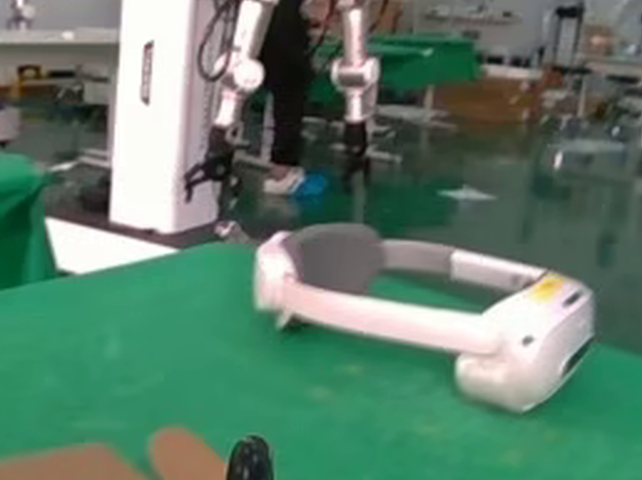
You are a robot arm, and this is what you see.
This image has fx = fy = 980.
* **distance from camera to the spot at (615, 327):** 311 centimeters
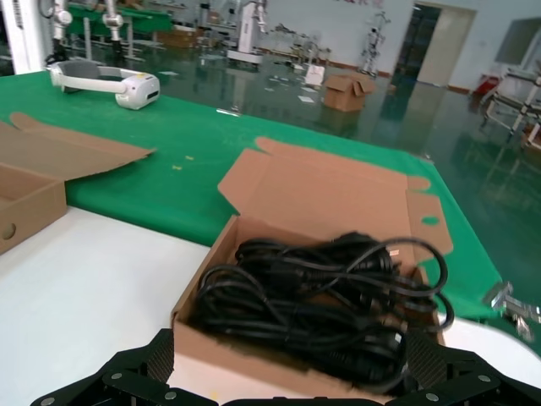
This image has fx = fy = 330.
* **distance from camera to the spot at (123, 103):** 80 centimeters
